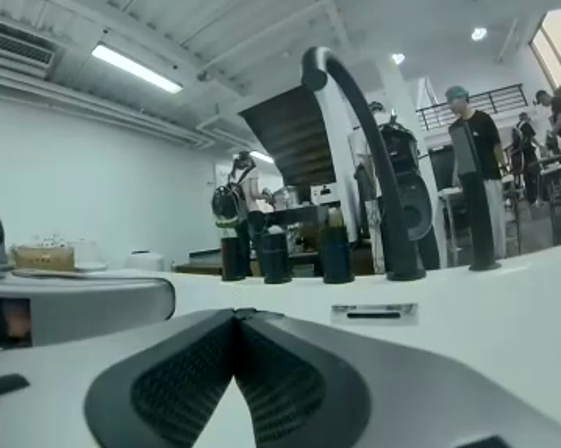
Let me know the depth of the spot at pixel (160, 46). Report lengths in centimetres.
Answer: 183.4cm
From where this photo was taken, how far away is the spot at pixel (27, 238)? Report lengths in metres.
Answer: 1.768m
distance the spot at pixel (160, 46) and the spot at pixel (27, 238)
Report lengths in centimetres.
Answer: 268.1cm
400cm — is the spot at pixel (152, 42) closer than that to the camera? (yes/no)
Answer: yes
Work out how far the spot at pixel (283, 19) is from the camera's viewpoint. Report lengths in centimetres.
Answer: 203.9cm
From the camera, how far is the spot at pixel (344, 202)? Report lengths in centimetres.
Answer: 296.3cm
